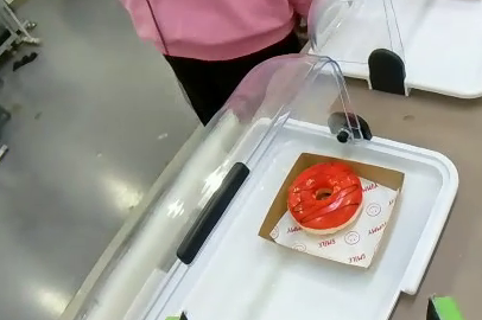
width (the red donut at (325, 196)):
8.9 cm
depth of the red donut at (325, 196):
51.7 cm
